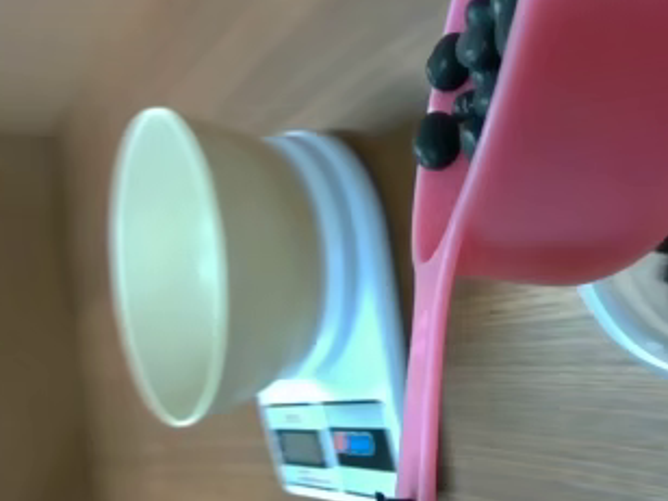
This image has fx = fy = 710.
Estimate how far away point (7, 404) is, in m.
0.983
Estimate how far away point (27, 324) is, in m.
1.011
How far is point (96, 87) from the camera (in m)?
0.836
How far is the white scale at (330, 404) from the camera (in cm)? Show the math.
Physical size ≈ 21.2 cm
Opposite edges: (326, 498), (342, 143)
Size in pixels = √((342 - 326)² + (498 - 143)²) = 355 px
Distance = focal length × physical size / size in pixels = 710 × 21.2 / 355 = 42.4 cm
